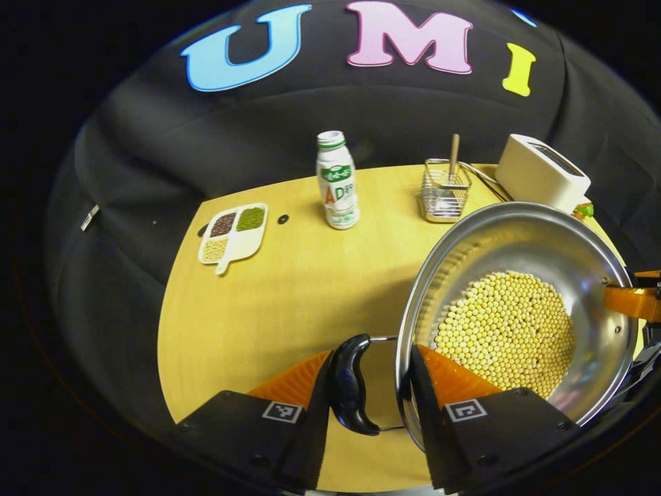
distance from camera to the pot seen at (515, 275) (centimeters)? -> About 17.6 centimeters
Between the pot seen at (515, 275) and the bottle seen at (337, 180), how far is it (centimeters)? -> About 28.9 centimeters
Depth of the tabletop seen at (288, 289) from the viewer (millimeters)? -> About 363 millimeters
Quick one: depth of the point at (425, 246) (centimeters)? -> About 36.4 centimeters
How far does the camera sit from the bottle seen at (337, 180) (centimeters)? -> About 33.0 centimeters
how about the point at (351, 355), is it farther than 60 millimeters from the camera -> Yes
